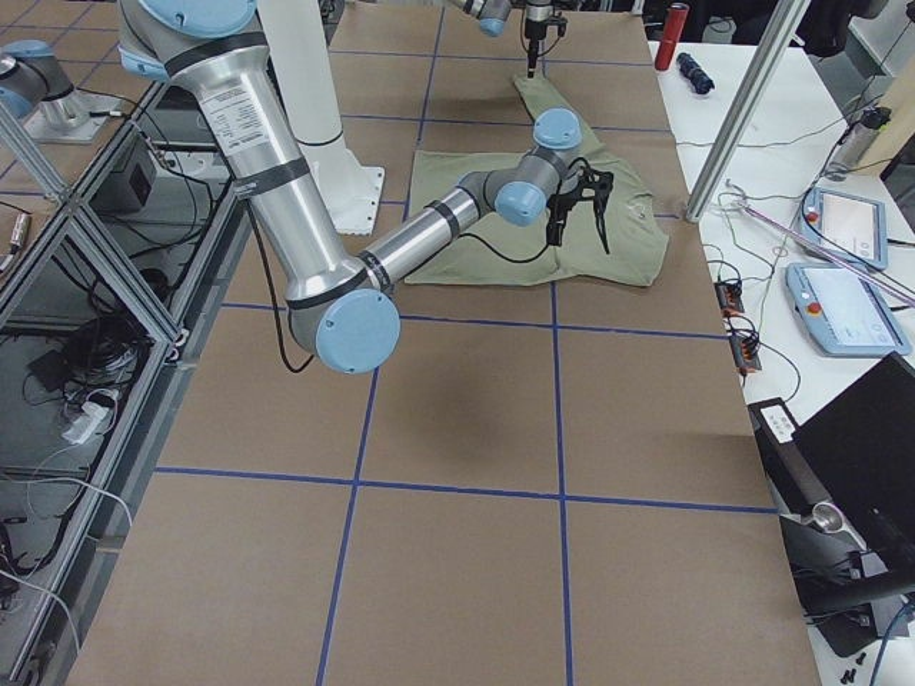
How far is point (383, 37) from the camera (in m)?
2.034
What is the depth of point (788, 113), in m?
1.937
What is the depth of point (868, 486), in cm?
87.9
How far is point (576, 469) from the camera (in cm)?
103.9
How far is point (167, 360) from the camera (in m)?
2.111
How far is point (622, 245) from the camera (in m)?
1.398
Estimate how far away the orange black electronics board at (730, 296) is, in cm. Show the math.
Edges: (726, 278), (733, 313)
Real size: about 9.2 cm
Size in the image = sqrt((733 - 726)^2 + (313 - 278)^2) = 36 px
Focal length: about 530 px
Distance = focal length * real size / size in the image = 530 * 9.2 / 36 = 135.4 cm
